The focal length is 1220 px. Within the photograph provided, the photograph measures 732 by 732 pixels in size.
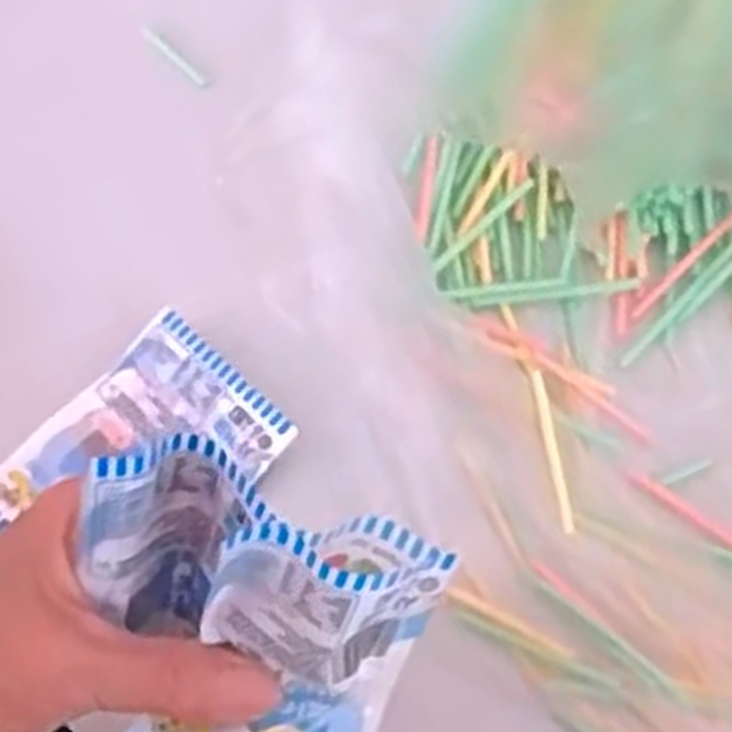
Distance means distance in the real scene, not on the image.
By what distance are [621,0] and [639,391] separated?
0.474 feet

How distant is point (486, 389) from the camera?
1.481 ft

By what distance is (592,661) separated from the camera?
417mm

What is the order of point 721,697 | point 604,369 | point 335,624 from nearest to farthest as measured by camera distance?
point 335,624 < point 721,697 < point 604,369

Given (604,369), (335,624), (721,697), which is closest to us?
(335,624)

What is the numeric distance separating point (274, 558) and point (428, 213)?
0.227 metres

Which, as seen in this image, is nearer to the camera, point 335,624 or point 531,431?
point 335,624

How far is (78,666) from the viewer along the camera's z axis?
0.304 metres

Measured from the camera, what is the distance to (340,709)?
317 mm

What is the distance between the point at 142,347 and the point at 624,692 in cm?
21.4

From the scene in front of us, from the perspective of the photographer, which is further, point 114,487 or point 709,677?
point 709,677

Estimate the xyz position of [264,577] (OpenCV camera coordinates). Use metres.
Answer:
(-0.024, 0.051, 0.289)

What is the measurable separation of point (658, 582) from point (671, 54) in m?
0.200

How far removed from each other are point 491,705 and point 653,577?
0.073 m

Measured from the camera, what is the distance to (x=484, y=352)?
0.456 m

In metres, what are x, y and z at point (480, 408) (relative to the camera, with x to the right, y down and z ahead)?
(0.042, 0.016, 0.449)

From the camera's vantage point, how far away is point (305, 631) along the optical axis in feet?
0.941

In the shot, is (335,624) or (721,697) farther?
(721,697)

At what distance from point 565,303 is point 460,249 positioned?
45mm

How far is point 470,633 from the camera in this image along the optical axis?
1.376 ft

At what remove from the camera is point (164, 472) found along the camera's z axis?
303 millimetres

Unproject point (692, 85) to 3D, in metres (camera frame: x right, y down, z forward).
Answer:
(0.125, -0.106, 0.485)

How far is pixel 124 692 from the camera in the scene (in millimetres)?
306
